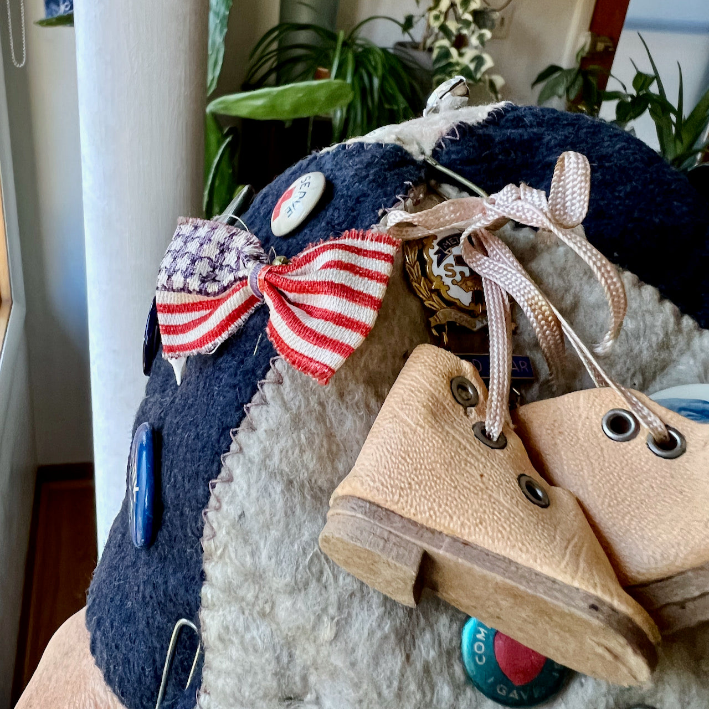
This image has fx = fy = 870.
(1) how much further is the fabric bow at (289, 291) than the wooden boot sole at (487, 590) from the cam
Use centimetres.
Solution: 3.1
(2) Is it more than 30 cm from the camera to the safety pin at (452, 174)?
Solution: nope
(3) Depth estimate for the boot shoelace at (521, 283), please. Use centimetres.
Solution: 18.4
